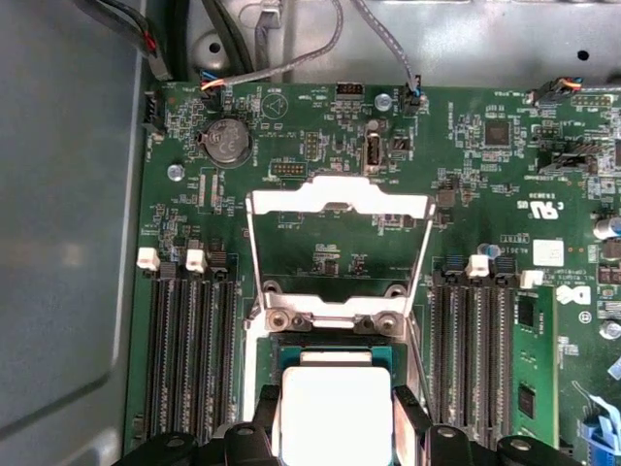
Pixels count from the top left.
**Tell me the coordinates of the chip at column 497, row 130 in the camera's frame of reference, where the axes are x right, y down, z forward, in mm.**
[85, -49, 174]

